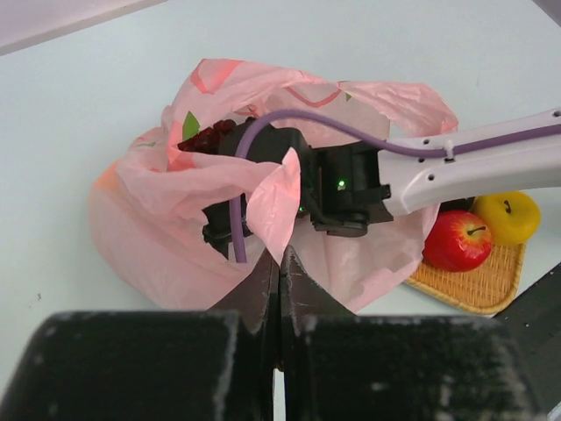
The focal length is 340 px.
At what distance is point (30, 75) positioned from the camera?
1.700 feet

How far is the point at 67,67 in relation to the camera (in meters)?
0.530

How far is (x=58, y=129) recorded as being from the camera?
489 millimetres

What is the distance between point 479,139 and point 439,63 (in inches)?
16.10

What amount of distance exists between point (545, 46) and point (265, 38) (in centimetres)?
54.1

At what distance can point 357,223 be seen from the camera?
32.1 cm

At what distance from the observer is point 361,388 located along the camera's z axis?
0.030 meters

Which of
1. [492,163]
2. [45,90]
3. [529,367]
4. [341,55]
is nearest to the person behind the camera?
[492,163]

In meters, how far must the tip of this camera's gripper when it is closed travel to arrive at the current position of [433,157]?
0.203

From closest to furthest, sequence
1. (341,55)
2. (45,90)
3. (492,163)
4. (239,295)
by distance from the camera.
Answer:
(239,295)
(492,163)
(45,90)
(341,55)

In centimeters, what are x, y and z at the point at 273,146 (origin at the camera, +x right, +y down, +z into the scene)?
(-0.7, -5.2, 26.6)

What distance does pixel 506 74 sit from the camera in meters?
0.618

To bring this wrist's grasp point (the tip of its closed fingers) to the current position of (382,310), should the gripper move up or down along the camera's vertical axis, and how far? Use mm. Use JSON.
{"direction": "down", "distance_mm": 110}

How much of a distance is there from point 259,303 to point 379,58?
0.616 metres

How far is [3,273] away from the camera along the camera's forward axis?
0.413m

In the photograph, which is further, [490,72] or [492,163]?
[490,72]

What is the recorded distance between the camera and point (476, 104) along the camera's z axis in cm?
58.3

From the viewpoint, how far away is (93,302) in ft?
1.354

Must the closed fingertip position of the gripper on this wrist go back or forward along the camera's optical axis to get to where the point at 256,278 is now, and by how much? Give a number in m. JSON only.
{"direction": "back", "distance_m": 0.043}

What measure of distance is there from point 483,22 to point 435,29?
0.108m

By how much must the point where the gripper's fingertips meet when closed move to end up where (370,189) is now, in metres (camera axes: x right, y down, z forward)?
(0.080, -0.039, 0.158)

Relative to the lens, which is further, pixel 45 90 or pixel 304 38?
pixel 304 38

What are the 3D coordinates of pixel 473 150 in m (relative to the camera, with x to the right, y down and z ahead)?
(0.156, -0.052, 0.279)

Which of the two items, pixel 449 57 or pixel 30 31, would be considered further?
pixel 449 57

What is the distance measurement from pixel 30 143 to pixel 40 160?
0.033 metres

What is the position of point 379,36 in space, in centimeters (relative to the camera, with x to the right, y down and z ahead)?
(17.4, -32.1, 61.8)

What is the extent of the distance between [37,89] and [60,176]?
0.524ft
